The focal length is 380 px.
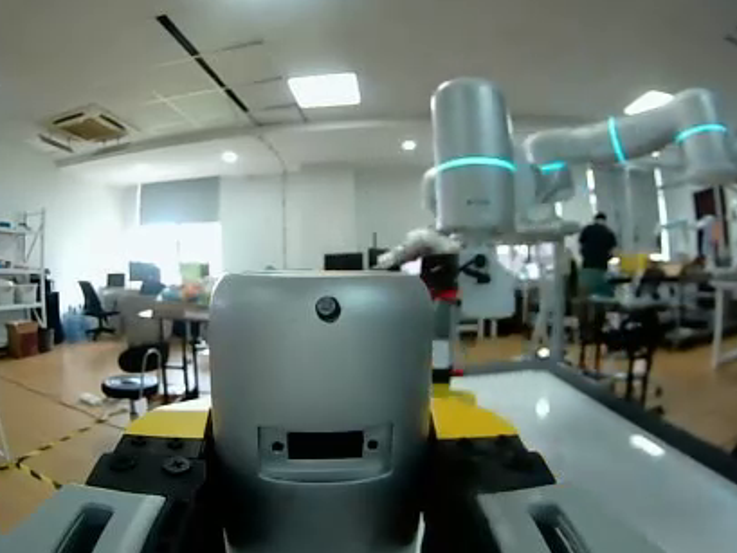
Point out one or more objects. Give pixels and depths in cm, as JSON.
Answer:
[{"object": "probe", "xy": [319, 444], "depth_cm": 7.4}]

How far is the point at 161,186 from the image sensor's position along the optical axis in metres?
4.87

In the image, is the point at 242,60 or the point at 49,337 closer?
the point at 242,60

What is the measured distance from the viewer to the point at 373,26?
2249 millimetres

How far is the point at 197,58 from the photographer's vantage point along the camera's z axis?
7.706 feet

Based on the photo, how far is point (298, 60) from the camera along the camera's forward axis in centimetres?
263.5

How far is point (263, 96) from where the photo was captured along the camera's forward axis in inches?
127.89

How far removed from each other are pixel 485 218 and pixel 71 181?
5.71 m

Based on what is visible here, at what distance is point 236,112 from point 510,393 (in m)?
3.81

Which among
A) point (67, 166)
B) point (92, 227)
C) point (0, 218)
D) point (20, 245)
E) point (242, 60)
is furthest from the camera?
point (92, 227)

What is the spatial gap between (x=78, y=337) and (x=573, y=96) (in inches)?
263.47

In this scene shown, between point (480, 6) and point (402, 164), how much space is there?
3.01 meters

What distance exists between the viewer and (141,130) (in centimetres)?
359.3

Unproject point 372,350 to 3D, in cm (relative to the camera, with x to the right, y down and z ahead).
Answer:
(0.1, 1.5, 7.6)

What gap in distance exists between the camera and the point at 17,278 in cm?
314.6

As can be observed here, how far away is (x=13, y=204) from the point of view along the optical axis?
307.3 cm

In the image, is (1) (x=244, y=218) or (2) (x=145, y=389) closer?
(2) (x=145, y=389)

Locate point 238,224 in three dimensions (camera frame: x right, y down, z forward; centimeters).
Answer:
(-174.6, -69.2, 491.4)
